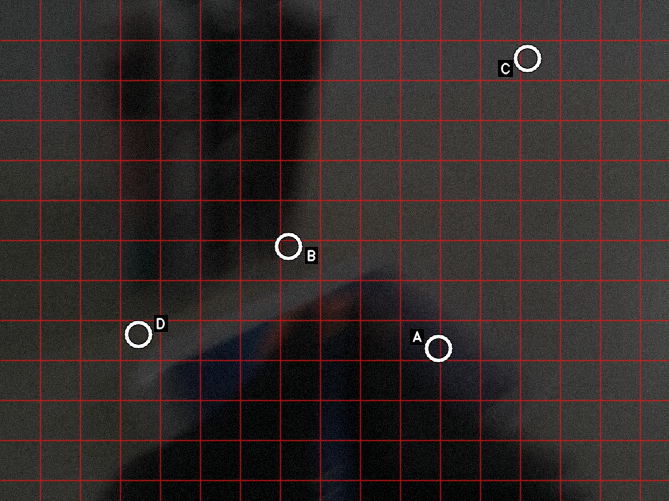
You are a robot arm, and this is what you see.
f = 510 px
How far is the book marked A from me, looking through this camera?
40.5 centimeters
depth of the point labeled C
100.2 centimeters
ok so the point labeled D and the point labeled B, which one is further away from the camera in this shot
The point labeled B
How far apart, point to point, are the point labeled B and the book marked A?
16.8 centimeters
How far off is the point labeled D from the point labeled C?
90.3 centimeters
